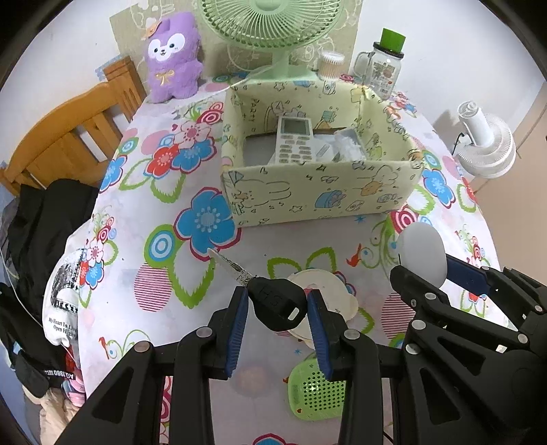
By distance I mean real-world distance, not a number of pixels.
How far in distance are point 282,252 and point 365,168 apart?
4.87 inches

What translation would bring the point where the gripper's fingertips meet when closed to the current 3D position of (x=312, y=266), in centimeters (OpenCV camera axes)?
(4.0, -0.5, 9.3)

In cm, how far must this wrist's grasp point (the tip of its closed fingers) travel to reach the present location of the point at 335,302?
9.7

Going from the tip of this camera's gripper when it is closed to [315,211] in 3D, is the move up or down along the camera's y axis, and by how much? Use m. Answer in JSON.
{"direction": "up", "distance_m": 0.064}

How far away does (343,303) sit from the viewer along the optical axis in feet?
0.654

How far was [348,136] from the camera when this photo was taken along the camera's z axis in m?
0.242

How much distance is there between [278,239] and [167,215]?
0.148 m

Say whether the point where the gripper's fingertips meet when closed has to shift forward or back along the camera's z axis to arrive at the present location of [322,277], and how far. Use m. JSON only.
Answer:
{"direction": "forward", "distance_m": 0.079}

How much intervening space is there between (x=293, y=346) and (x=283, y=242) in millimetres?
112

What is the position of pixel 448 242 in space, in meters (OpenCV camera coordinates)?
(0.259, 0.005, 0.236)

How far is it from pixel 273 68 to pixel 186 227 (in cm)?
36.8

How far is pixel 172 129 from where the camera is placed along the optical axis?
1.034 ft

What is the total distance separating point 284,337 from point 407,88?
770mm

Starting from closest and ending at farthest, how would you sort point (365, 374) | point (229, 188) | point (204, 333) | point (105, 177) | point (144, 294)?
point (365, 374) < point (204, 333) < point (229, 188) < point (144, 294) < point (105, 177)

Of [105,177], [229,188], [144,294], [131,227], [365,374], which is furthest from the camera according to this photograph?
[105,177]

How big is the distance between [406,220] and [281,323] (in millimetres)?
232

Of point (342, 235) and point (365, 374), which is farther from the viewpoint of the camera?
point (342, 235)

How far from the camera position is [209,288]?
0.213 metres

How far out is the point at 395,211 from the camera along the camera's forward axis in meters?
0.254

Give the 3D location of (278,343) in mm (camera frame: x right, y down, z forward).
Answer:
(3, 104, 193)

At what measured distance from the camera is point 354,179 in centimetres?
16.8

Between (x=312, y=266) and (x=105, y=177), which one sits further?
(x=105, y=177)

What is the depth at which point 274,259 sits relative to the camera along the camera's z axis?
226mm

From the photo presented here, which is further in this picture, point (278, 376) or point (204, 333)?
point (278, 376)

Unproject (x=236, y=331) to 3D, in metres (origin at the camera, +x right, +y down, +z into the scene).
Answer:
(-0.017, 0.040, 0.083)

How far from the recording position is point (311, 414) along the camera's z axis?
15.4 centimetres

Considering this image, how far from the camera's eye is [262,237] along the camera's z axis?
0.236 metres
